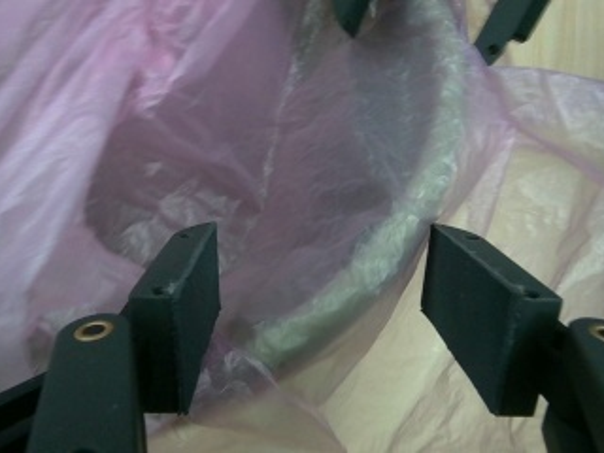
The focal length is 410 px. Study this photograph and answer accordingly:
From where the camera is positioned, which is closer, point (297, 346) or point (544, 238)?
point (297, 346)

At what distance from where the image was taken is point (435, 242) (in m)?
0.100

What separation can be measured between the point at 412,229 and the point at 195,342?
0.065 meters

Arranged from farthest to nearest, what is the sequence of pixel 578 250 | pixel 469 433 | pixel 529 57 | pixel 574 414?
1. pixel 529 57
2. pixel 578 250
3. pixel 469 433
4. pixel 574 414

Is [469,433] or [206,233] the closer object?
[206,233]

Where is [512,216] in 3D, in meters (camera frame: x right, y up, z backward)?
(0.152, 0.008, -0.301)

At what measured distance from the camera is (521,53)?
0.384 m

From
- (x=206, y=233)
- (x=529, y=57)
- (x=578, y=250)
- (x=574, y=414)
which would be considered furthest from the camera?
(x=529, y=57)

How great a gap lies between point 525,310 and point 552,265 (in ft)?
0.828

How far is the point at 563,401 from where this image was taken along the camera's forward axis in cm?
6.6

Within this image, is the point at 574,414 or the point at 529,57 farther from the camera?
the point at 529,57

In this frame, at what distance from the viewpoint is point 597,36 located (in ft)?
1.279

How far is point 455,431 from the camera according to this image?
0.249 meters

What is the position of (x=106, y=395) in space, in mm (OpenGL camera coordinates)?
(-24, -21, -50)

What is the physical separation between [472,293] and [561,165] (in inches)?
11.34

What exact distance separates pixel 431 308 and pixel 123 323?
0.072 m

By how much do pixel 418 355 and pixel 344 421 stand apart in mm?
63

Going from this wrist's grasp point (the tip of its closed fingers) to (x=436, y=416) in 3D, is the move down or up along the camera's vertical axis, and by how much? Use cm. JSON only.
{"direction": "down", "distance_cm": 11.0}

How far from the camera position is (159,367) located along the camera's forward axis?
0.070 m

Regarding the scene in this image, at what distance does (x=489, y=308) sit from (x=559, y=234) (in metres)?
0.260

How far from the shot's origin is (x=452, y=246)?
0.092 m

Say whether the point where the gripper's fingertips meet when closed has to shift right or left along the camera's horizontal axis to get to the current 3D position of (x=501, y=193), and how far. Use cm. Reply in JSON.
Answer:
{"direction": "right", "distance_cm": 14.2}

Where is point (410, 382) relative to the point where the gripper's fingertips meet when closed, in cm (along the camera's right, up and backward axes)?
(6.3, -9.3, -14.9)

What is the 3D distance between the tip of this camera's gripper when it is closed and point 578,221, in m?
0.264

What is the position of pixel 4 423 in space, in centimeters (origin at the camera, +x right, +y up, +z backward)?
(-4.5, -3.0, -5.9)

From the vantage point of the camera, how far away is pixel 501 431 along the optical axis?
0.813 feet

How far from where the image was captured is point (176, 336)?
70 millimetres
